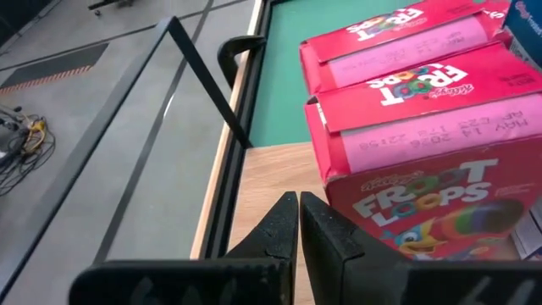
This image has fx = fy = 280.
[INFO] the spot at (351,177) z-depth: 0.3 feet.
[INFO] the spot at (194,101) range from camera: 6.2 feet.
[INFO] the spot at (52,174) camera distance: 6.2 feet.
[INFO] camera distance difference the spot at (200,138) vs the spot at (506,78): 5.2 feet.
[INFO] dist the spot at (52,174) to the spot at (409,74): 7.8 feet.
